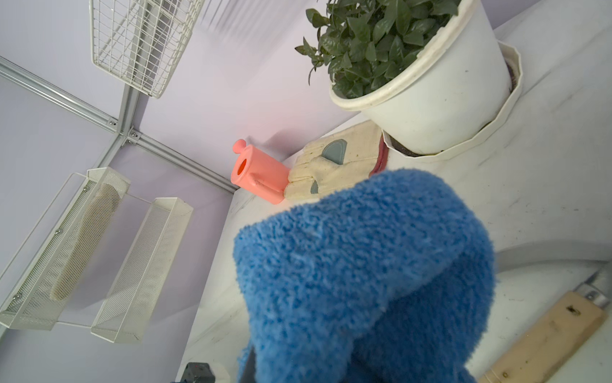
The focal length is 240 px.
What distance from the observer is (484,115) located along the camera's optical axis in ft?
0.877

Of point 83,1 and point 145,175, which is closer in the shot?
point 83,1

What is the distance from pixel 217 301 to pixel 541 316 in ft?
2.040

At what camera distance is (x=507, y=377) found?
18.5cm

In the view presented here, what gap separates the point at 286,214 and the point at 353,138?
0.404 m

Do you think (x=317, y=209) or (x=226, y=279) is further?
(x=226, y=279)

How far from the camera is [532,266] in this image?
21.7cm

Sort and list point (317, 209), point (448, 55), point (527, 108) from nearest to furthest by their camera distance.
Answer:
point (317, 209) < point (448, 55) < point (527, 108)

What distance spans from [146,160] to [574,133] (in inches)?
35.84

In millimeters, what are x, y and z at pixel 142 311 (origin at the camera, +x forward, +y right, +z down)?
(551, -385, 262)

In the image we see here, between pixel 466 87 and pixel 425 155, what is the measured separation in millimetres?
99

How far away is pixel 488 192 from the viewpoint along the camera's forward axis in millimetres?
263

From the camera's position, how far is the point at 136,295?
20.84 inches

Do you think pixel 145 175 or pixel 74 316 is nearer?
pixel 74 316

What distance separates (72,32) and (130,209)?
16.48 inches

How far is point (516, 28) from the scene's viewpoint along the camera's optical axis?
311mm

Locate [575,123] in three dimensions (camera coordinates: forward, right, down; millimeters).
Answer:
(233, 240, -57)

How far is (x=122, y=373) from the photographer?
60.3cm

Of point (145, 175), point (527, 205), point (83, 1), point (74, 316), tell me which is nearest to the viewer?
point (527, 205)

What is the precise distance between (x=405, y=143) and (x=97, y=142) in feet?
2.674

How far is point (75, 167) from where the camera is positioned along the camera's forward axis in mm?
620

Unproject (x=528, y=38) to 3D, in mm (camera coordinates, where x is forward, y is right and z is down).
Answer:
(295, 256, -165)

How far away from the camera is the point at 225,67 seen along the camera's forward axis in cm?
48.3
